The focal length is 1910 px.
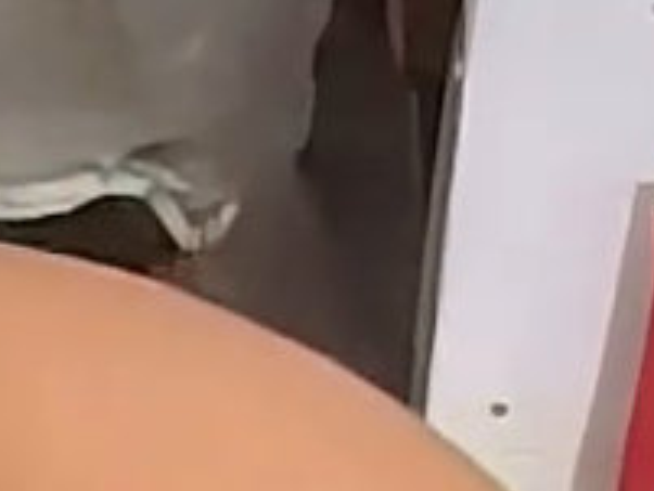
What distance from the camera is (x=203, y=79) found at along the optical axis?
1.223 metres

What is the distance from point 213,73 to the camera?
1225 millimetres

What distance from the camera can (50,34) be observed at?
1.162 meters

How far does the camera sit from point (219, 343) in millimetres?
290
